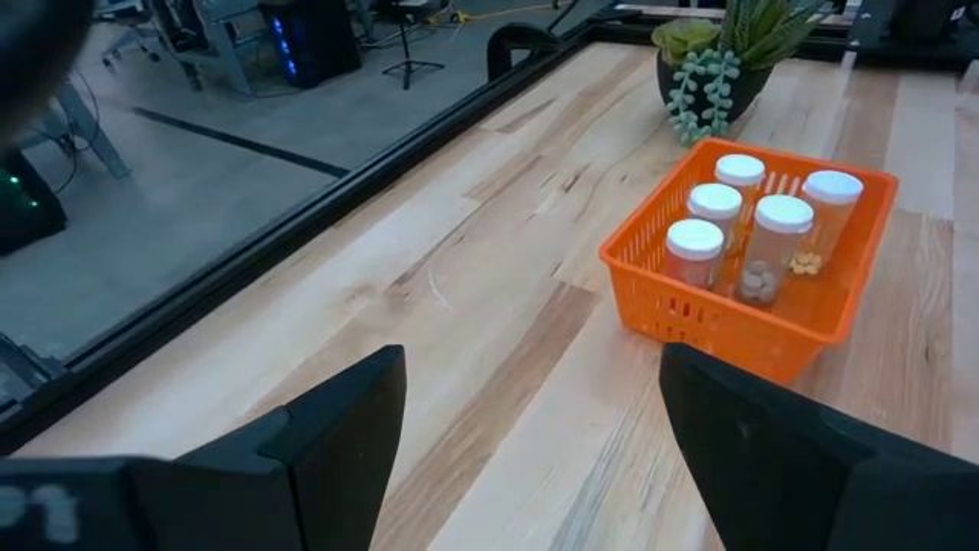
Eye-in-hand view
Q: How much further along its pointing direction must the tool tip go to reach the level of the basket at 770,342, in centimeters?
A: 10.1
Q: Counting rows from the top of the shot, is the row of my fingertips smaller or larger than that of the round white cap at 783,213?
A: larger
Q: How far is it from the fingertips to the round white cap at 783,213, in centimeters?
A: 20.6
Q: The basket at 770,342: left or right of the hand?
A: right
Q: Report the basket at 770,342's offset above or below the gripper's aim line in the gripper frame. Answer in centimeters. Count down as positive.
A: 4.5
